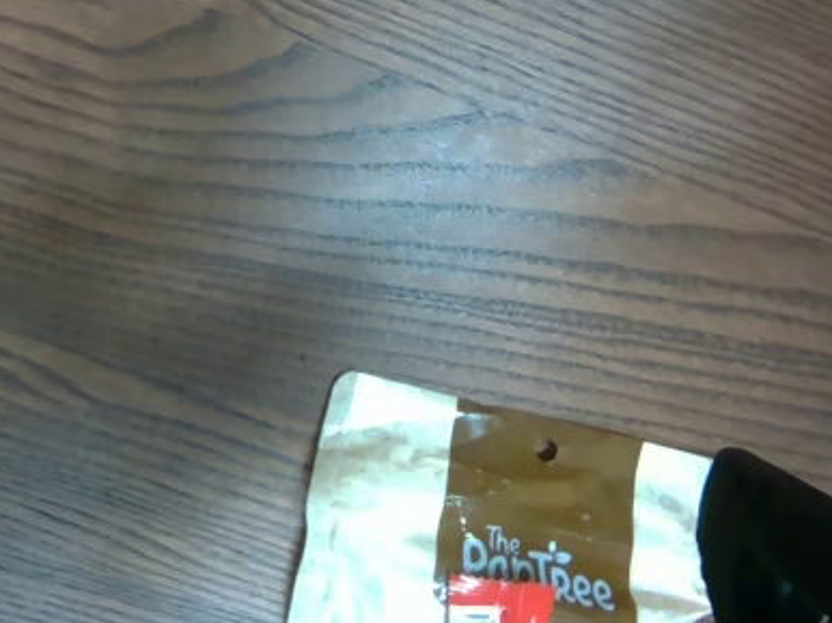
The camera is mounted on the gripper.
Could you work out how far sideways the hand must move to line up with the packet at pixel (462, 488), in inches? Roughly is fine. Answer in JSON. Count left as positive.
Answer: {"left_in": -2}
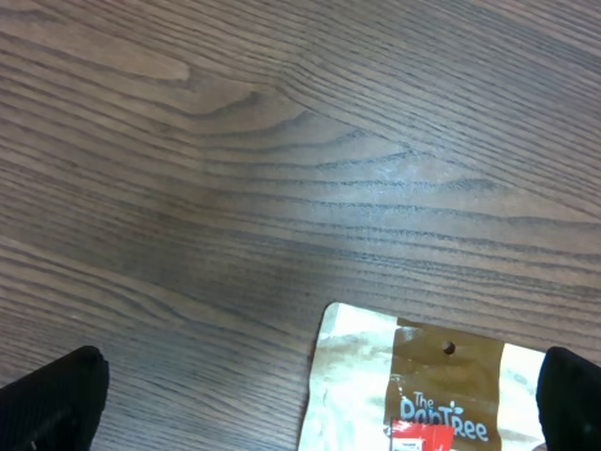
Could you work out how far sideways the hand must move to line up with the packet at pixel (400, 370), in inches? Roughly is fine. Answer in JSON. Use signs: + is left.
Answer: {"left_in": -2}
